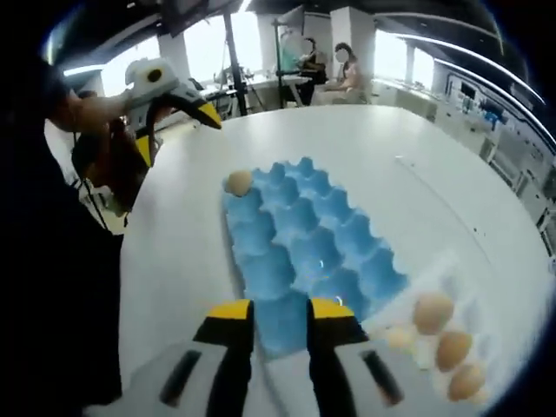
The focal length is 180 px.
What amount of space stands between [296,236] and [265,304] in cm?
7.2

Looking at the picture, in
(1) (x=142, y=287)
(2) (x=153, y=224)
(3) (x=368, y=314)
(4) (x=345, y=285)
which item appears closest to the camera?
(3) (x=368, y=314)

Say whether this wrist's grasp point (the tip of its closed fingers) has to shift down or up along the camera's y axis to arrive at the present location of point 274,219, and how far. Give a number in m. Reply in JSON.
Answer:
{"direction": "up", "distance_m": 0.049}

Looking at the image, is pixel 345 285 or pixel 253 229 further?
pixel 253 229

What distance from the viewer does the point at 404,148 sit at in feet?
1.227

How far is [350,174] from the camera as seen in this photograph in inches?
11.79

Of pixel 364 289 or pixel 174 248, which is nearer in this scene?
pixel 364 289

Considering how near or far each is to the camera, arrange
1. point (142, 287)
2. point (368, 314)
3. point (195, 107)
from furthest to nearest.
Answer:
1. point (195, 107)
2. point (142, 287)
3. point (368, 314)

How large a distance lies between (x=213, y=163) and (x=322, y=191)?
249 mm

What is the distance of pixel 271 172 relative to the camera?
279mm

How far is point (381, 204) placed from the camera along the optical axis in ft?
0.801

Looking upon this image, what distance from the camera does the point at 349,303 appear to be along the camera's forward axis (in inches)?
5.37

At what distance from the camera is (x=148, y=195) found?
0.315m

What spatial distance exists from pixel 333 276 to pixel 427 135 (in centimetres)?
66.6

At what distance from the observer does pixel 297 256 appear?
166 mm

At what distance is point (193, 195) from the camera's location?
11.63 inches

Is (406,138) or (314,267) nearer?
(314,267)

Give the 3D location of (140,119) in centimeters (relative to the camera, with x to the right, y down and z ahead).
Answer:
(-20.5, -13.8, 18.1)

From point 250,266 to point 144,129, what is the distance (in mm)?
233

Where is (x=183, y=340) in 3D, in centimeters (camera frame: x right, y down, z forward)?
(-10.0, 13.1, 13.6)

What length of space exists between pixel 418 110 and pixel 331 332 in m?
3.511

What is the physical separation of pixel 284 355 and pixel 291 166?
25.3cm

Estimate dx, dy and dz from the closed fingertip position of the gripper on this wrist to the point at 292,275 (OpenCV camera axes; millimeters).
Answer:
(-1, -1, 24)

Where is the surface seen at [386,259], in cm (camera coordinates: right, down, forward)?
(10.6, 4.6, 15.7)

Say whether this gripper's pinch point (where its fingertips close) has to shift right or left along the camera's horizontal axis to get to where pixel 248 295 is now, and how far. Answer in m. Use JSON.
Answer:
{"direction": "left", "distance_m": 0.038}

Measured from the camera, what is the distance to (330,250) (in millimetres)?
171

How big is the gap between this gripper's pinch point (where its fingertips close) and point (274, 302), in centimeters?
3.0
